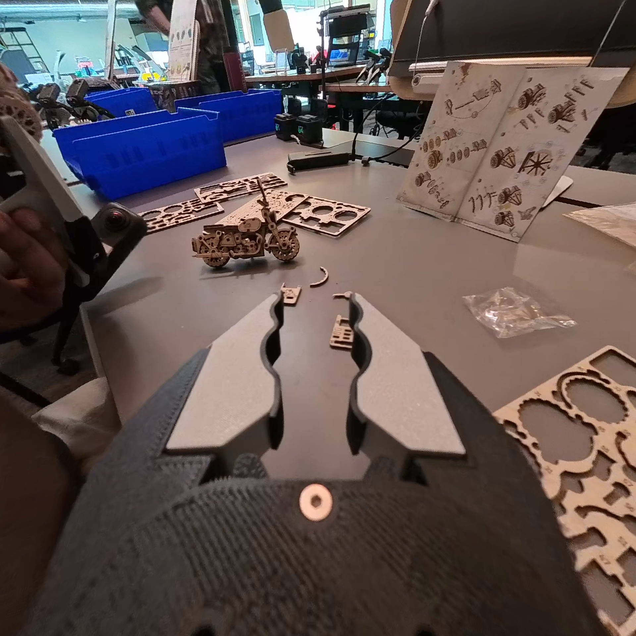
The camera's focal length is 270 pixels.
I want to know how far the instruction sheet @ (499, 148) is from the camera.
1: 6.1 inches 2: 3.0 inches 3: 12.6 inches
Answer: 3
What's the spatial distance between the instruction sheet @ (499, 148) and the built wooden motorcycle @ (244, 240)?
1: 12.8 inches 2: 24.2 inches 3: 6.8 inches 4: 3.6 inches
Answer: 1
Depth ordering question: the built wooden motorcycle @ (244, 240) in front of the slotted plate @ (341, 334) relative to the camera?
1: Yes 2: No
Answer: 2
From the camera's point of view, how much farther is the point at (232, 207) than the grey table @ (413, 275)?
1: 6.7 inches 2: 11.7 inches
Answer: 1
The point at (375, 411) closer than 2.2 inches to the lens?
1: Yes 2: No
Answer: 2
